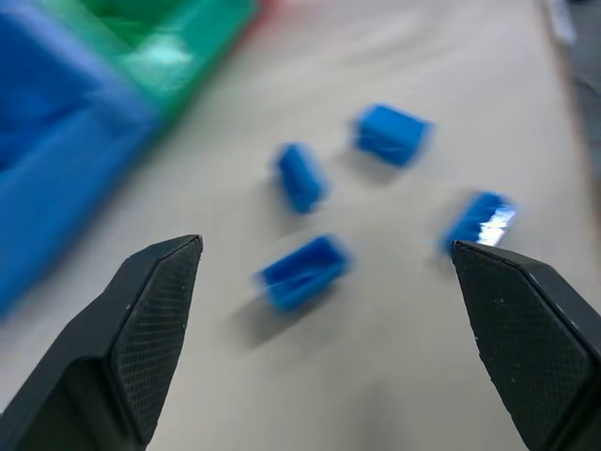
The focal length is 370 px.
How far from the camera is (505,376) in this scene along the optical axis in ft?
0.248

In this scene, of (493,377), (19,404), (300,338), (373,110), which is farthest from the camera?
(373,110)

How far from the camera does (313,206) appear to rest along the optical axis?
16.8 cm

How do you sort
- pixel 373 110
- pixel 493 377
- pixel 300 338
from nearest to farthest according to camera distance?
1. pixel 493 377
2. pixel 300 338
3. pixel 373 110

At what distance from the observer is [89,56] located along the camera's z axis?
0.523ft

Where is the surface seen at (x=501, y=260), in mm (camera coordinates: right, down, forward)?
(44, 7, 80)

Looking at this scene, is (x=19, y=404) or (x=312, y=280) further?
(x=312, y=280)

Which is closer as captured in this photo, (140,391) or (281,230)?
(140,391)

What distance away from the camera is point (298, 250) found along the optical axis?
143 mm

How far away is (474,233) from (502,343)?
0.077 m

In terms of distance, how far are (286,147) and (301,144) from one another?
12 millimetres

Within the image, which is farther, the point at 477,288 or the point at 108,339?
the point at 477,288

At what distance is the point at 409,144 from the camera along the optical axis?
176 mm

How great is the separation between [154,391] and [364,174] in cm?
13.8

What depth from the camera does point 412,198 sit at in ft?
0.553

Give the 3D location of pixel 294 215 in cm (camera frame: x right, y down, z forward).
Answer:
(-0.3, -0.5, 16.8)

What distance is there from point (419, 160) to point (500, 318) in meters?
0.117

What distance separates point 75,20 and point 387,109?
0.153 m

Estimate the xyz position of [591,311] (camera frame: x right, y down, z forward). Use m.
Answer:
(0.051, 0.015, 0.064)

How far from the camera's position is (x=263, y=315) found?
139 millimetres

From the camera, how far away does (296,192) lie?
0.169m

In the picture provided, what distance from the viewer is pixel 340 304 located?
0.139 m

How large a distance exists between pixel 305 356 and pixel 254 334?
2.0cm
